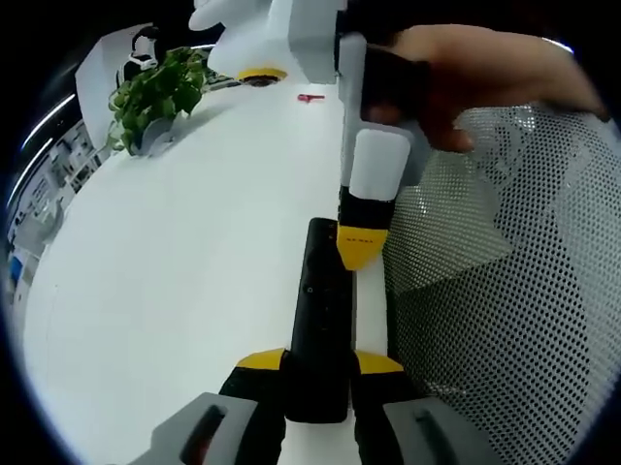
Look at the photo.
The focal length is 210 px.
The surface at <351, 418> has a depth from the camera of 9.1 centimeters.
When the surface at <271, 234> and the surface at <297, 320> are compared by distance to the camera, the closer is the surface at <297, 320>.
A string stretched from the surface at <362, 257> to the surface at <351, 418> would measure 10.2 centimeters.
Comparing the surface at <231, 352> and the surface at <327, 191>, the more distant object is the surface at <327, 191>.
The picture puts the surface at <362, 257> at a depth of 12.2 centimeters.
